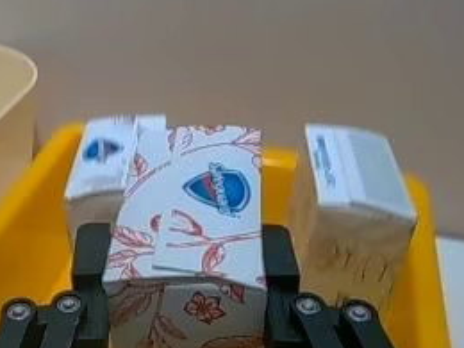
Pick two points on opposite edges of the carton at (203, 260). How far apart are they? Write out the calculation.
Actual size: about 3.3 cm
Edges: (107, 262), (261, 260)
Size in the image = sqrt((261 - 107)^2 + (262 - 260)^2) = 154 px
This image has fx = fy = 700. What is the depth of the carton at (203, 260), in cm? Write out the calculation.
Distance from the camera = focal length * actual size / size in the image = 700 * 3.3 / 154 = 15.0 cm
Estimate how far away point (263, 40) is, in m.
0.39
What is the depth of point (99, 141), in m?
0.28
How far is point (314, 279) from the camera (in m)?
0.26
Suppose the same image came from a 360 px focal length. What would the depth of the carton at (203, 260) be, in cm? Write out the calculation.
Distance from the camera = focal length * actual size / size in the image = 360 * 3.3 / 154 = 7.7 cm
